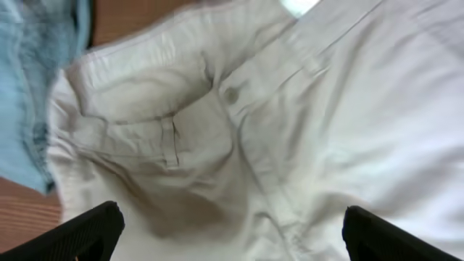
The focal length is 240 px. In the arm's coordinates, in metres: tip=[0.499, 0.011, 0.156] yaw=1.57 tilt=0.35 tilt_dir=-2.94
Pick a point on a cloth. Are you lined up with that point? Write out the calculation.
Cloth: at (249, 119)
Going straight down, the gripper lands at: (243, 144)
Error right in the picture ≈ 0.006 m
Error up in the picture ≈ 0.027 m
Picture right, in the arm's axes = (cos(yaw), sin(yaw)) = (cos(1.57), sin(1.57)) = (0.001, 1.000)
Picture up, in the arm's axes = (-sin(yaw), cos(yaw)) = (-1.000, 0.001)
Move = error right × picture right + error up × picture up = 0.006 × (0.001, 1.000) + 0.027 × (-1.000, 0.001) = (-0.027, 0.006) m
Target = tip + move = (0.499, 0.011) + (-0.027, 0.006) = (0.472, 0.017) m
Distance to move = √((-0.027)² + 0.006²) = 0.028 m
Lined up (within 0.02 m)? 0.028 ≥ 0.02, so no
